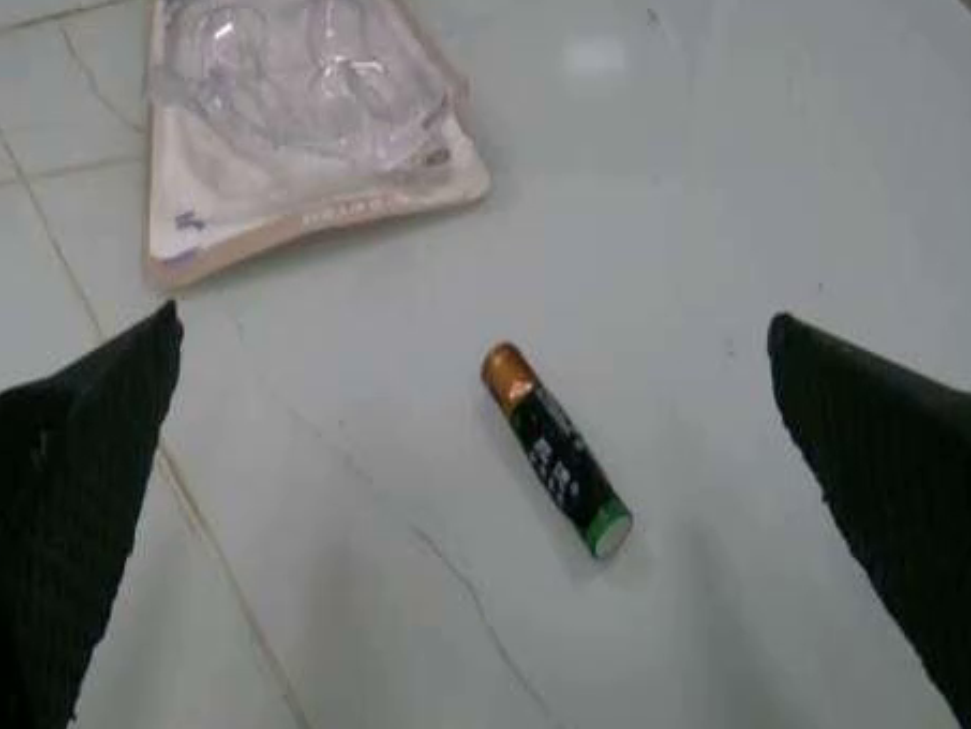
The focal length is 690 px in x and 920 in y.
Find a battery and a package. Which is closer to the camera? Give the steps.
Battery: at (558, 451), depth ≈ 12.8 cm
Package: at (305, 91), depth ≈ 24.1 cm
Comparison: 12.8 < 24.1
Answer: battery
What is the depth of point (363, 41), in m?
0.259
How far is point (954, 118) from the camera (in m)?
0.192
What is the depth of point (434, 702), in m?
0.111
